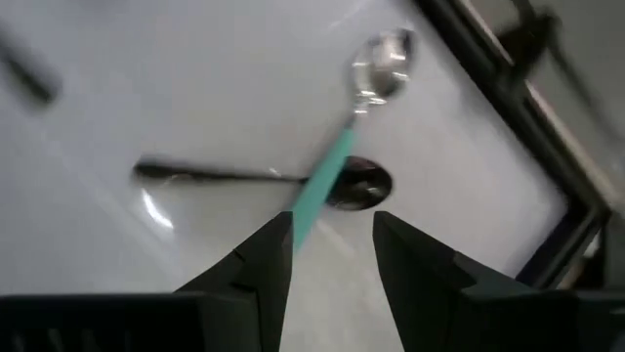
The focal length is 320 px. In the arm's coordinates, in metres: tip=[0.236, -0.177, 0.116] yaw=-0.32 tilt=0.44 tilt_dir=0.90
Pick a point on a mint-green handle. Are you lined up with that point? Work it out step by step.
Mint-green handle: at (317, 187)
Going straight down, the gripper lands at: (300, 210)
Error right in the image ≈ 0.012 m
Error up in the image ≈ 0.017 m
Image right, in the arm's axes = (cos(yaw), sin(yaw)) = (cos(-0.32), sin(-0.32)) = (0.949, -0.315)
Image up, in the arm's axes = (-sin(yaw), cos(yaw)) = (0.315, 0.949)
Move = error right × image right + error up × image up = 0.012 × (0.949, -0.315) + 0.017 × (0.315, 0.949) = (0.017, 0.012) m
Target = tip + move = (0.236, -0.177) + (0.017, 0.012) = (0.253, -0.165) m
Distance to move = √(0.017² + 0.012²) = 0.021 m
Lined up (within 0.02 m)? 0.021 ≥ 0.02, so no
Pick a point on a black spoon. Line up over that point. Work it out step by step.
Black spoon: at (363, 185)
Going straight down, the gripper lands at: (300, 210)
Error right in the image ≈ 0.046 m
Error up in the image ≈ 0.018 m
Image right, in the arm's axes = (cos(yaw), sin(yaw)) = (cos(-0.32), sin(-0.32)) = (0.949, -0.315)
Image up, in the arm's axes = (-sin(yaw), cos(yaw)) = (0.315, 0.949)
Move = error right × image right + error up × image up = 0.046 × (0.949, -0.315) + 0.018 × (0.315, 0.949) = (0.049, 0.003) m
Target = tip + move = (0.236, -0.177) + (0.049, 0.003) = (0.285, -0.174) m
Distance to move = √(0.049² + 0.003²) = 0.049 m
Lined up before the move (within 0.02 m)? 0.049 ≥ 0.02, so no
